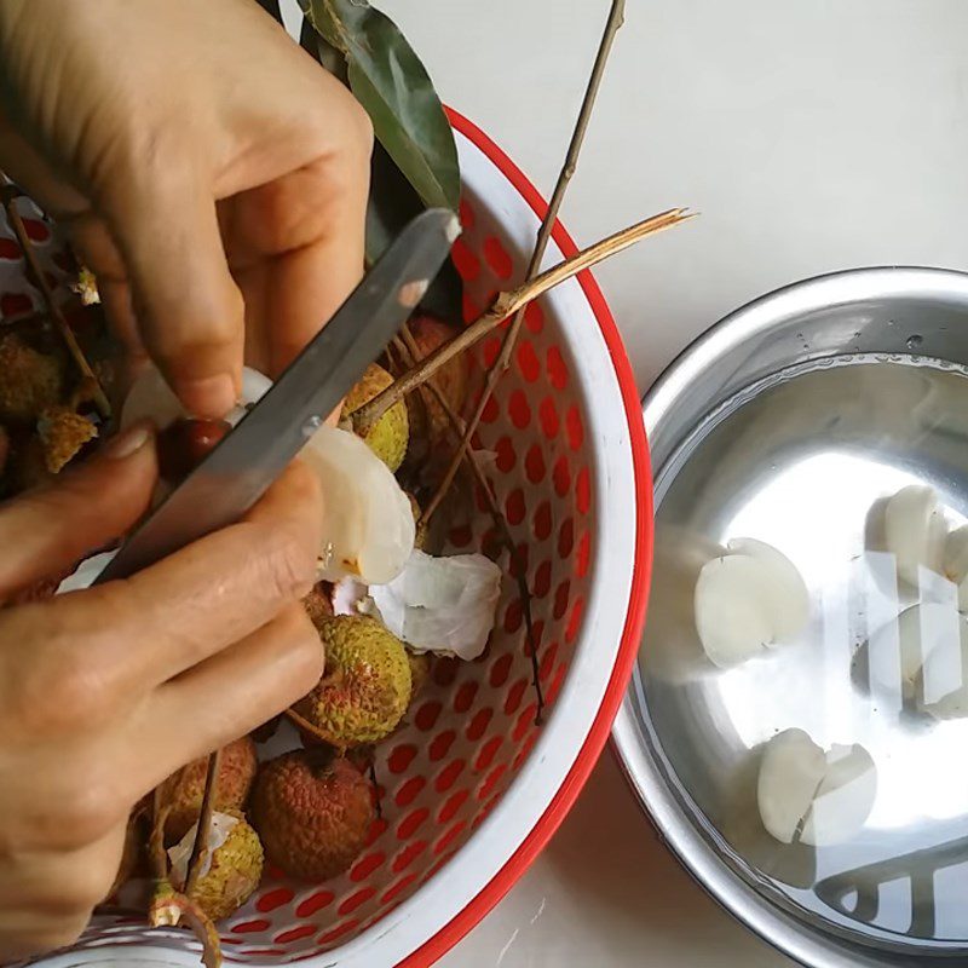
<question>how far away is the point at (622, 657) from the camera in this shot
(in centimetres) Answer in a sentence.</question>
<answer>Relative to the camera, the point at (622, 657) sits at a depth of 41.5 centimetres.</answer>
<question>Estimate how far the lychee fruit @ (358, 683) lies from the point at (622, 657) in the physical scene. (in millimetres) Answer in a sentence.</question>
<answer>The estimated distance from the lychee fruit @ (358, 683) to the point at (622, 657) is 82 millimetres.</answer>
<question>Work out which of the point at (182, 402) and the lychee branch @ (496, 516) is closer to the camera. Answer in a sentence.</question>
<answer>Looking at the point at (182, 402) and the lychee branch @ (496, 516), the camera sits closer to the point at (182, 402).</answer>
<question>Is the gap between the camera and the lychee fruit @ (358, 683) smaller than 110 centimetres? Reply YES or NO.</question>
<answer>YES</answer>
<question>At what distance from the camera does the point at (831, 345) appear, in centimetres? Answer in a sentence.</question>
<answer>Along the camera's viewing axis, the point at (831, 345) is 55.8 centimetres out.</answer>
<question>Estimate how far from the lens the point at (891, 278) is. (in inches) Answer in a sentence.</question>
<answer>The camera sees the point at (891, 278) at a depth of 20.6 inches.</answer>
